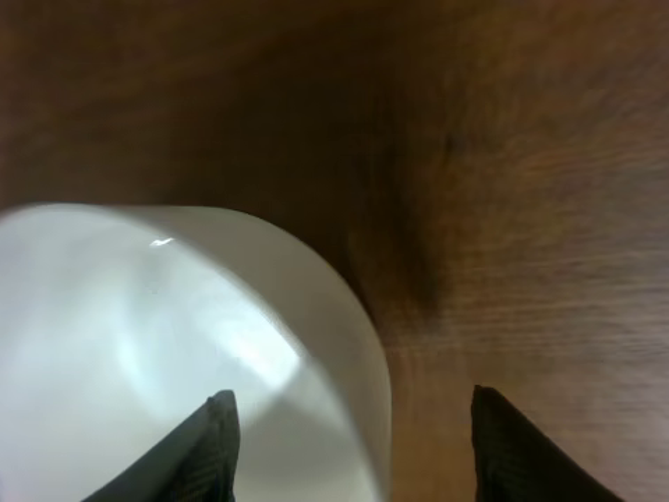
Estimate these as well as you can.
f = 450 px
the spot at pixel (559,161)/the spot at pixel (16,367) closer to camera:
the spot at pixel (559,161)
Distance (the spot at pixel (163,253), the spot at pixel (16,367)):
5.4 centimeters
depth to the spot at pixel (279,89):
11.2 centimeters
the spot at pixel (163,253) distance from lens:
13.6 centimeters
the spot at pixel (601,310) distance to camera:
10.1 centimeters
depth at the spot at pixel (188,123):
12.4 centimeters
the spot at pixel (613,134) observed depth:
9.0 centimeters
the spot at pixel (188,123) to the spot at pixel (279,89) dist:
2.9 centimeters
